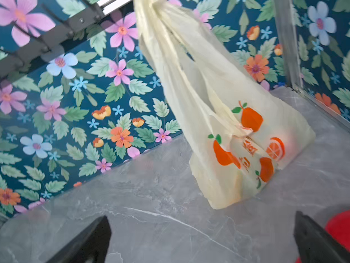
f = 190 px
Question: Looking down the gripper's axis, how far ahead of the tips is the plastic bag @ column 226, row 158? Round it.
Answer: approx. 17 cm

Question: Relative to where the hand is now, is the plastic bag @ column 226, row 158 left or right?
Answer: right

